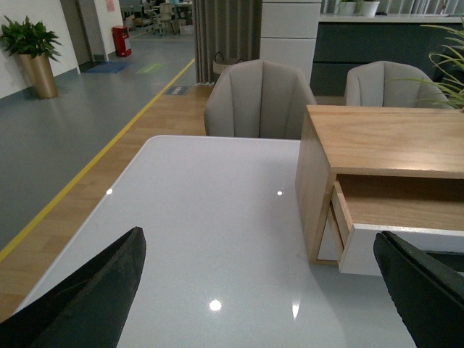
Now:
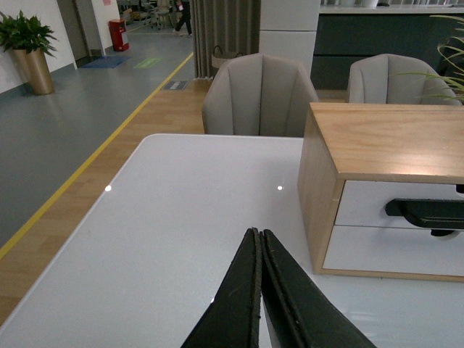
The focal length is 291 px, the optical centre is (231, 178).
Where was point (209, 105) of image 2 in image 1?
[211, 109]
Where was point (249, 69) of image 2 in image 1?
[249, 74]
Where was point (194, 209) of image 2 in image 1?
[197, 206]
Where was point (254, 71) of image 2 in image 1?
[254, 76]
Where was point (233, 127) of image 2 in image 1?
[234, 130]
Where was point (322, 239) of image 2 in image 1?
[316, 230]
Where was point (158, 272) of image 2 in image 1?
[162, 263]
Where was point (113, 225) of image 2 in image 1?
[119, 219]
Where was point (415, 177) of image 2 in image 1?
[401, 171]
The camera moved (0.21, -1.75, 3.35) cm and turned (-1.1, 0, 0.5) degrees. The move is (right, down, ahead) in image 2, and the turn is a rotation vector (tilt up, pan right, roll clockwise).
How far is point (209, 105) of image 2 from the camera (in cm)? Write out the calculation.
Match in image 1: (211, 109)
Lens distortion: small
With the camera's turn undone = (211, 109) rotated by (1.1, 0, -0.5) degrees = (210, 103)
Disparity in y = 103 - 105 = -2 px, too small to triangulate
Estimated depth ≈ 109.4 cm
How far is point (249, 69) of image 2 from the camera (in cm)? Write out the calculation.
Match in image 1: (249, 74)
Lens distortion: small
With the camera's turn undone = (249, 74) rotated by (1.1, 0, -0.5) degrees = (248, 68)
Disparity in x = 248 - 249 = -1 px, too small to triangulate
Estimated depth ≈ 110.6 cm
